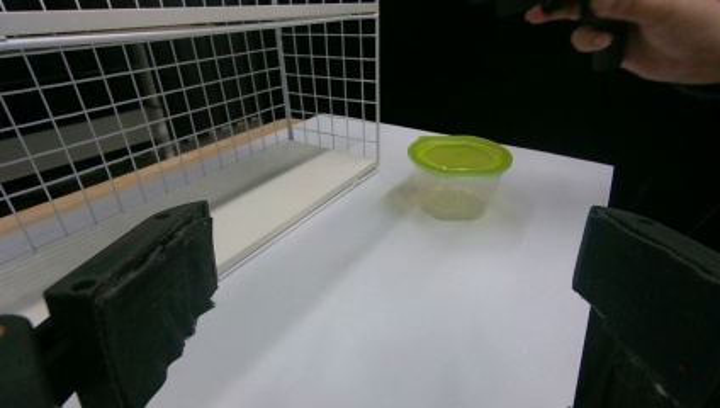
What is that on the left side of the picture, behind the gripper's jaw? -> A white wire rack
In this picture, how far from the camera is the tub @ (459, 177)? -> About 345 mm.
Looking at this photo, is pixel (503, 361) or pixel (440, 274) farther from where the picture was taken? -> Pixel (440, 274) is further.
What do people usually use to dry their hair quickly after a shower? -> A hair dryer
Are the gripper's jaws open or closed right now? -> Open
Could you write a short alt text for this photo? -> A robot gripper faces a clear container with a green lid on a white table beside a wire rack.
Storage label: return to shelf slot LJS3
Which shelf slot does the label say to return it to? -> The label says to return it to shelf slot LJS3.
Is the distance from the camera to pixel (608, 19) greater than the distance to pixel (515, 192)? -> Nope.
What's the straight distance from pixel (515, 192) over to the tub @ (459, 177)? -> It comes to 127 mm.
